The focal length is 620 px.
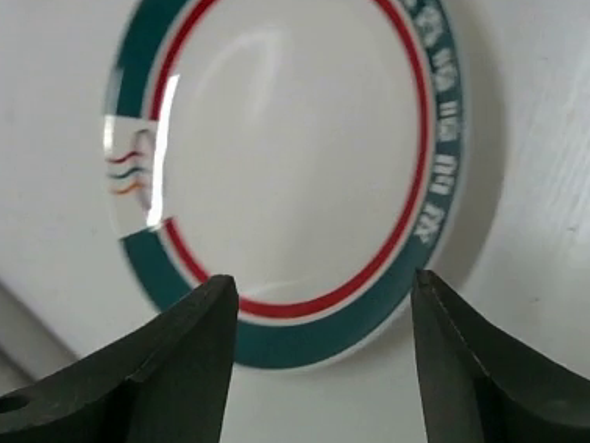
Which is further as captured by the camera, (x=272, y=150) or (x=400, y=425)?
(x=272, y=150)

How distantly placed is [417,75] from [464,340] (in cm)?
14.9

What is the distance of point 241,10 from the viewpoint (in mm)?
288

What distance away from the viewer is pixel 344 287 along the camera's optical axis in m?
0.25

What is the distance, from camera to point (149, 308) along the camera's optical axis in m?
0.34

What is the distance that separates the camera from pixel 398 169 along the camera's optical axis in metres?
0.24

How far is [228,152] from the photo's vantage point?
29.7 centimetres

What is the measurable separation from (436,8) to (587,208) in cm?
8.4

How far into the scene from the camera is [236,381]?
0.980 ft

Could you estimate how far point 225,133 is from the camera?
29.8 cm

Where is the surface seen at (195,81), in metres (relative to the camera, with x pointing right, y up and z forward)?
(-0.049, 0.070, 0.311)

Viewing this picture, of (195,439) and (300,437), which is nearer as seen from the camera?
(195,439)

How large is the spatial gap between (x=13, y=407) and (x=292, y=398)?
8.34 inches

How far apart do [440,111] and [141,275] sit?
6.74 inches

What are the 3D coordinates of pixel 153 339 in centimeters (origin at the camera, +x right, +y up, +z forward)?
(-2.3, -1.9, 10.3)

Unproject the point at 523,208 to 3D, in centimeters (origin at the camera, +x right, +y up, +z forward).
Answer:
(8.0, 0.5, 20.9)

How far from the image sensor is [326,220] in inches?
10.29

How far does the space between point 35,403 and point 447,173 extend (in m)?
0.16

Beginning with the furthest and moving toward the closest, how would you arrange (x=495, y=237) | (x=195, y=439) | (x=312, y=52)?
(x=312, y=52) → (x=495, y=237) → (x=195, y=439)

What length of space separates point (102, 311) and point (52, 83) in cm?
14.7

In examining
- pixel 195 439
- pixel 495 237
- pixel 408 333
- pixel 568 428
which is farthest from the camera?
pixel 408 333

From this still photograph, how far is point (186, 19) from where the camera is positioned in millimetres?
298
